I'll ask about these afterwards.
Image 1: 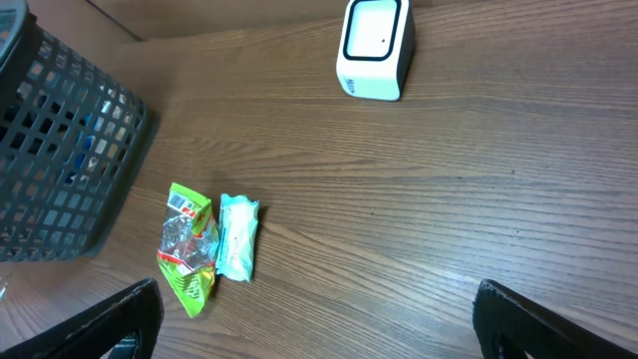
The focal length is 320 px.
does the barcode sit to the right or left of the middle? left
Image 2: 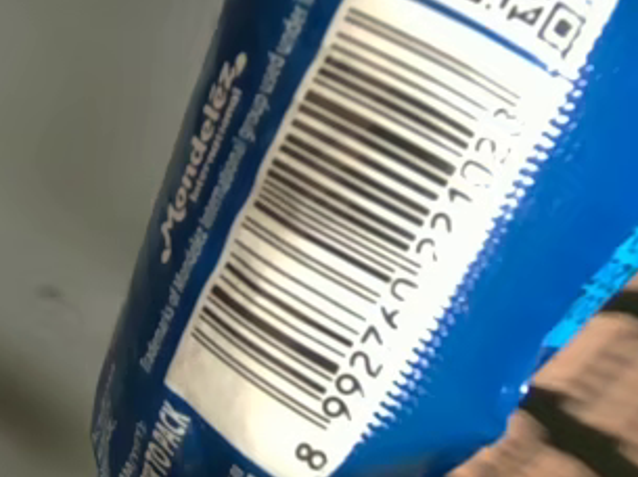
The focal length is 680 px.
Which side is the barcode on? right
